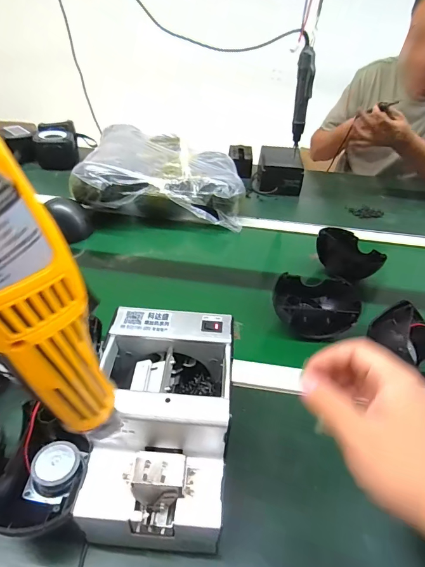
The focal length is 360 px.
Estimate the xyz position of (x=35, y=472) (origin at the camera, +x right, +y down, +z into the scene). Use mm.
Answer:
(-170, 181, 345)

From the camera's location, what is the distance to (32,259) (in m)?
0.11

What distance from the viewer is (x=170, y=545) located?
32.7cm

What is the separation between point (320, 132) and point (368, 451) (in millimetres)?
1233

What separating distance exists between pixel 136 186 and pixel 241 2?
0.56 meters

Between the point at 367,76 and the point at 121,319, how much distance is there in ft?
3.83

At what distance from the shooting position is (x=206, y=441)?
34.0 cm

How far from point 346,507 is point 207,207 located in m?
0.63

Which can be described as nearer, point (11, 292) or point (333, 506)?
point (11, 292)

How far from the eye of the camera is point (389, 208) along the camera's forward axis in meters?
1.04

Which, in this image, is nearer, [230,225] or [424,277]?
[230,225]

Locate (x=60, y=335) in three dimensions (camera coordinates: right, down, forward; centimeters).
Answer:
(-6.0, 2.1, 14.2)

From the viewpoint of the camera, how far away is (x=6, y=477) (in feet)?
1.14

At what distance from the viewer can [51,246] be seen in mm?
118

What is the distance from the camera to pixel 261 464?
41.4 cm

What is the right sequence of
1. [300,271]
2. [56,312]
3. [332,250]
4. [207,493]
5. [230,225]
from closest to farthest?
1. [56,312]
2. [207,493]
3. [332,250]
4. [230,225]
5. [300,271]

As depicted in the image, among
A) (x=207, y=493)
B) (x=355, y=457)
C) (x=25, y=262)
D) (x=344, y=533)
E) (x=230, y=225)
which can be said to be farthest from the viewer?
(x=230, y=225)

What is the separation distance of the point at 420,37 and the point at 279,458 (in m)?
1.06

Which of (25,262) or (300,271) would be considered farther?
(300,271)

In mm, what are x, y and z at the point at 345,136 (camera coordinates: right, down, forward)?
(401, -446, 1089)

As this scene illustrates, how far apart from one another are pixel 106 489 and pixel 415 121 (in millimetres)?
1218

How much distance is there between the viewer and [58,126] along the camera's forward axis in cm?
109.7

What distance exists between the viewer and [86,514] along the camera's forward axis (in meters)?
0.30
